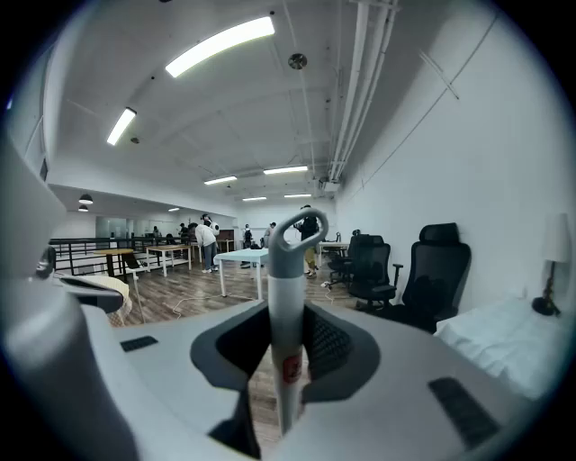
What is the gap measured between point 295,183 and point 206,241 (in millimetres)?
4385

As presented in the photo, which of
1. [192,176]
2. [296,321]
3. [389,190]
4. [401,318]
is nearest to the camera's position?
[296,321]

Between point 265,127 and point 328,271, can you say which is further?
point 328,271

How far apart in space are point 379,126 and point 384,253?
2.028m

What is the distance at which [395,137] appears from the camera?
4.266 feet

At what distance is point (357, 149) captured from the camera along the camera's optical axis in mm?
2831

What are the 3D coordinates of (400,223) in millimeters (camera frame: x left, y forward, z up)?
(-1450, 1493, 131)

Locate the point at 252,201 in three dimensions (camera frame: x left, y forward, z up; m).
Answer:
(1.789, 6.323, 1.567)

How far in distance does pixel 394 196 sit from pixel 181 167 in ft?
20.026

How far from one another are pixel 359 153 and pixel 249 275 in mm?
4129

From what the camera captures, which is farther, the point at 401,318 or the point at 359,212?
the point at 359,212

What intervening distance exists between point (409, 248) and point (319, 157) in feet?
12.338

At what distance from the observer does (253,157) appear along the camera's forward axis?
3.957 meters

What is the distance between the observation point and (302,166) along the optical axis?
332.3 cm

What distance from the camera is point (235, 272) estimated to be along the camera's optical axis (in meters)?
3.690

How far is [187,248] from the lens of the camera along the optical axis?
350.6 centimetres

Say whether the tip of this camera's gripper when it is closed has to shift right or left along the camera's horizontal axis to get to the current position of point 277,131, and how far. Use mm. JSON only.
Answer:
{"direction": "left", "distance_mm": 291}

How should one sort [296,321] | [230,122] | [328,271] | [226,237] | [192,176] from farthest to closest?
[226,237] > [192,176] > [328,271] > [230,122] > [296,321]

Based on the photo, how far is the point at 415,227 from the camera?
1185mm

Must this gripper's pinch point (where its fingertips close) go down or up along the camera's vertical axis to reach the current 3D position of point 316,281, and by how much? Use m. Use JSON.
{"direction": "down", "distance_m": 1.031}

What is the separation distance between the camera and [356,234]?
3233 mm

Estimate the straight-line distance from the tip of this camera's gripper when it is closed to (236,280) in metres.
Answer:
3.359

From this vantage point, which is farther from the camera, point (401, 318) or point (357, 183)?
point (357, 183)

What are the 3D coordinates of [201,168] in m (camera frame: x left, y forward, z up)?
(3.268, 4.226, 2.403)

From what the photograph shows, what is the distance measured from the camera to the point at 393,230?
1656 millimetres

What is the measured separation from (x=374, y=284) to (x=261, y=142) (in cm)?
408.3

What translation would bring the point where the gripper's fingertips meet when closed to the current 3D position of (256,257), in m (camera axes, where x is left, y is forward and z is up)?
(0.472, 1.842, -0.304)
